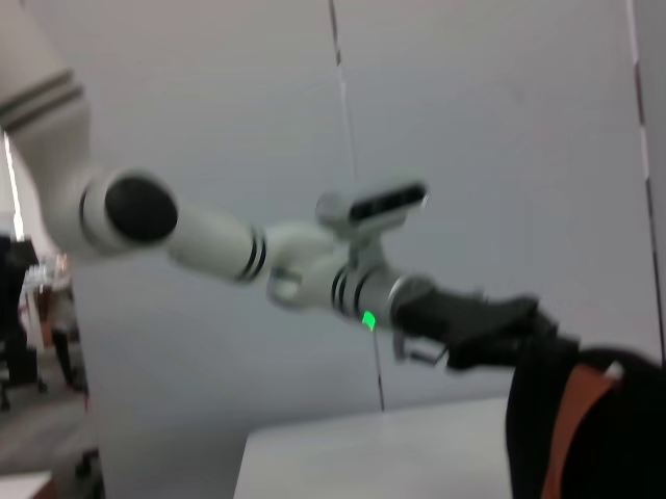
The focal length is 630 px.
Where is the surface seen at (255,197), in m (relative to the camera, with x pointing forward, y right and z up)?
(0.880, -0.118, 0.075)

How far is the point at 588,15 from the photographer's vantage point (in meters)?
0.893

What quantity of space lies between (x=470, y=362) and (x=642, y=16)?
66.8cm

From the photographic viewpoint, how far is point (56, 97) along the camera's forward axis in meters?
0.445

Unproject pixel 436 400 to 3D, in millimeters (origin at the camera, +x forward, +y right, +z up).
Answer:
(933, 142, -222)

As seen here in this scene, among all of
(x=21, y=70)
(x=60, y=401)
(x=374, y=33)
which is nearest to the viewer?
(x=21, y=70)

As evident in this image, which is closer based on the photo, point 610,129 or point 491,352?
point 491,352

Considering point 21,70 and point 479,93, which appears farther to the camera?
point 479,93

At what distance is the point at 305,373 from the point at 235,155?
327 millimetres

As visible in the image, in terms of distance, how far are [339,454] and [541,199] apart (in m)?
0.461

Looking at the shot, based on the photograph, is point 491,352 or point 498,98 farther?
point 498,98

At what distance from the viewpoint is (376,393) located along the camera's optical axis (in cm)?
92.4

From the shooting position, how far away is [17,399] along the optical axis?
3683 millimetres

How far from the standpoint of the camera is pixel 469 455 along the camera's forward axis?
0.724 meters

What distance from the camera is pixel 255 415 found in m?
0.911

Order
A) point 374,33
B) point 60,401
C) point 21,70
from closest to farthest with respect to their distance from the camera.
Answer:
point 21,70
point 374,33
point 60,401

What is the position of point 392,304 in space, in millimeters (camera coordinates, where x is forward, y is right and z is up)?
(522, 44, -45)

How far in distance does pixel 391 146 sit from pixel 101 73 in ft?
1.319

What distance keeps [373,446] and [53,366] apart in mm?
4119

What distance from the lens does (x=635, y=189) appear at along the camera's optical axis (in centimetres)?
92.9

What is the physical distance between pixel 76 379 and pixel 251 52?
1.934 meters

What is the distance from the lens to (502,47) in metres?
0.887

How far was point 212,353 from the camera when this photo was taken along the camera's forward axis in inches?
35.32
